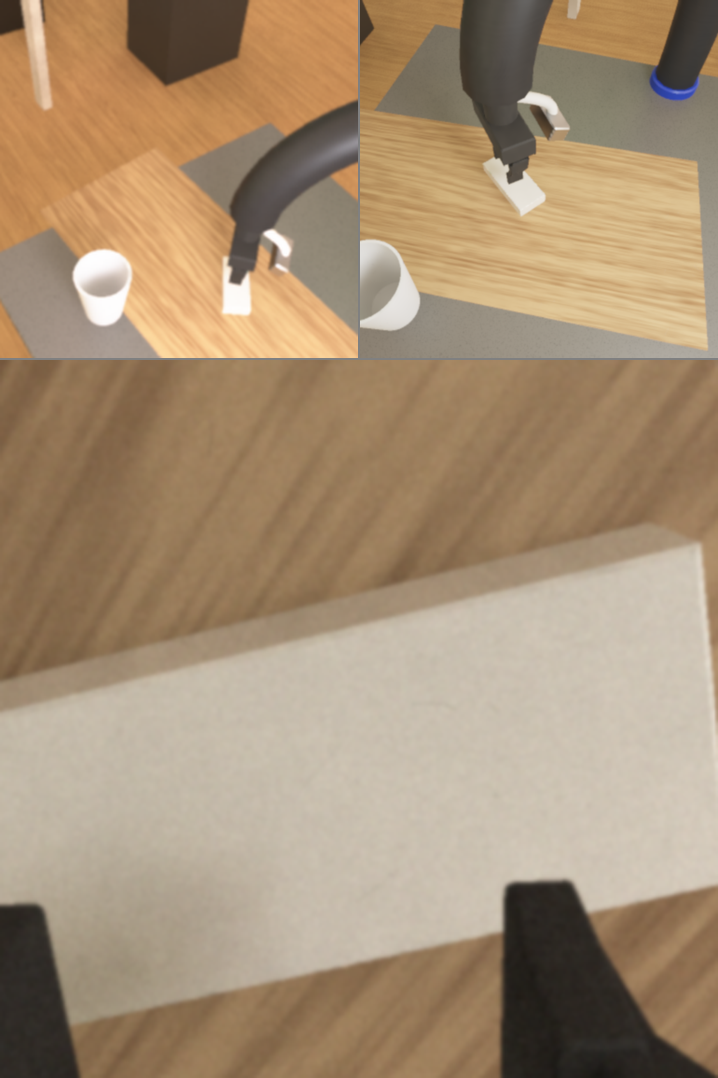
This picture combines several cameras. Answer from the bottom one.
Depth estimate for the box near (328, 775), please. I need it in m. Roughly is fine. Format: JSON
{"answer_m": 0.11}
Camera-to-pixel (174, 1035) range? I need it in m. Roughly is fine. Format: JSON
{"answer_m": 0.15}
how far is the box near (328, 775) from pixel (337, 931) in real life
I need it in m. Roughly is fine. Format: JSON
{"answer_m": 0.02}
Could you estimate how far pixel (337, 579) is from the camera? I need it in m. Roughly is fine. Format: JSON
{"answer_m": 0.13}
